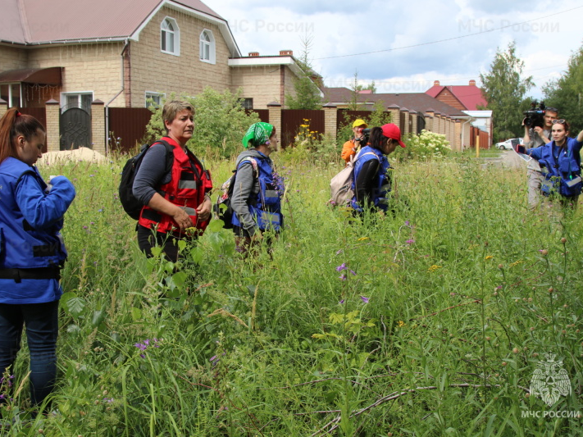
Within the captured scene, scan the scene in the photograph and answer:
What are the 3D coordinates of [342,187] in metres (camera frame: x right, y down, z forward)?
(0.49, -0.30, 5.32)

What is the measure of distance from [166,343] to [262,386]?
1.72 feet

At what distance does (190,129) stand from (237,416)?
2.19 m

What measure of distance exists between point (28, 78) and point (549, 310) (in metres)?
22.9

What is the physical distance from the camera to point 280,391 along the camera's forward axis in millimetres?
2562

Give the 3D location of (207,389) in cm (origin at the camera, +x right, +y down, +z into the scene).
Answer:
(-43, 86, 276)

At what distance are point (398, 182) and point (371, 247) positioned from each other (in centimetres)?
277

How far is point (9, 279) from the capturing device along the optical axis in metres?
2.82

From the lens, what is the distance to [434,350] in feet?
9.26

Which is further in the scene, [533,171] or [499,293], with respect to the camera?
[533,171]

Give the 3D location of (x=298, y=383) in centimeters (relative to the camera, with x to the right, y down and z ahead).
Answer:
(4, 82, 272)

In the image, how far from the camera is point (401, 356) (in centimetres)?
292

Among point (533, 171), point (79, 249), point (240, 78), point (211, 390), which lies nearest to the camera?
point (211, 390)

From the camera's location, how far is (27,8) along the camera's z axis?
2451cm

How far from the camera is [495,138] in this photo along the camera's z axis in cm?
7216

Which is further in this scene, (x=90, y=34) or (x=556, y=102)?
(x=556, y=102)

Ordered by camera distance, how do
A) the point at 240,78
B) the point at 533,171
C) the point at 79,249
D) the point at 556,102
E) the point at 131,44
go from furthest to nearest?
the point at 556,102
the point at 240,78
the point at 131,44
the point at 533,171
the point at 79,249

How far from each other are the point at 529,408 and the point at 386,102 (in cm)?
5740

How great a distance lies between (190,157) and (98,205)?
2.20m

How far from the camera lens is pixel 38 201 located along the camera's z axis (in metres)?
2.80

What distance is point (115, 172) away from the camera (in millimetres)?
7380

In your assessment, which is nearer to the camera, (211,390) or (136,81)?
(211,390)

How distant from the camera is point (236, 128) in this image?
1495 centimetres
